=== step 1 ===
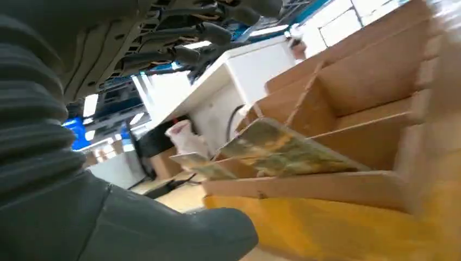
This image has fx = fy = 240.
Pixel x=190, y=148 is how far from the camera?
34.8 inches.
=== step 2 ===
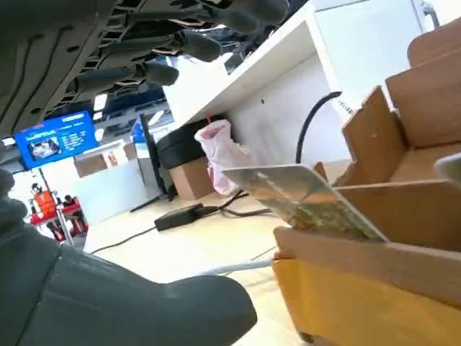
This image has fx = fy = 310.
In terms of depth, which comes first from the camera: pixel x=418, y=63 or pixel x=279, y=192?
Pixel x=279, y=192.
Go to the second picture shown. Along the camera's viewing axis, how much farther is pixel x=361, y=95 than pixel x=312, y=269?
10.4 inches.
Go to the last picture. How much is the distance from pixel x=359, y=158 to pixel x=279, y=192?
4.0 inches.
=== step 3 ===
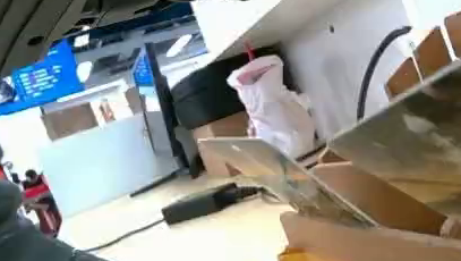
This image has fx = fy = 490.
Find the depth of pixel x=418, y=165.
3.0 inches.
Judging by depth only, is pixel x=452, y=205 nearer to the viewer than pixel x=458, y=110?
No.
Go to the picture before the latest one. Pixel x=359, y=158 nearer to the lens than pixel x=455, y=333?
No.
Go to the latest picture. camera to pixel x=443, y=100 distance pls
2.2 inches.
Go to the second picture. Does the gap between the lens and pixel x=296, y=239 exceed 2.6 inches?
Yes.
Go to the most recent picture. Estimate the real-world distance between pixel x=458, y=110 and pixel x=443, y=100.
0.1 inches.
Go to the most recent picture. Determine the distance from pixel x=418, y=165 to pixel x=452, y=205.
0.6 inches.
